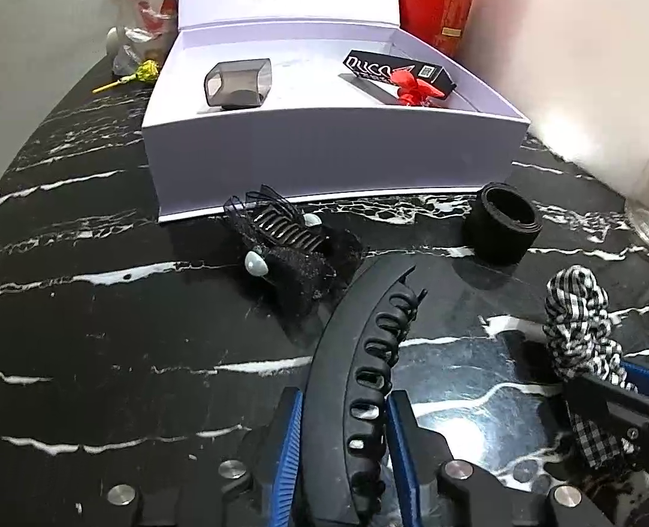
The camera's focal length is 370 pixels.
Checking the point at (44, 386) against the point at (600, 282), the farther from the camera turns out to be the point at (600, 282).
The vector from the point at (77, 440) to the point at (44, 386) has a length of 33 millimetres.
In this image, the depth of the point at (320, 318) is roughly 156 millimetres.
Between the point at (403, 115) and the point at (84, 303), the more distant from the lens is the point at (403, 115).
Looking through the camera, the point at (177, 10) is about 293 millimetres away.
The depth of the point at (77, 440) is 109 millimetres.
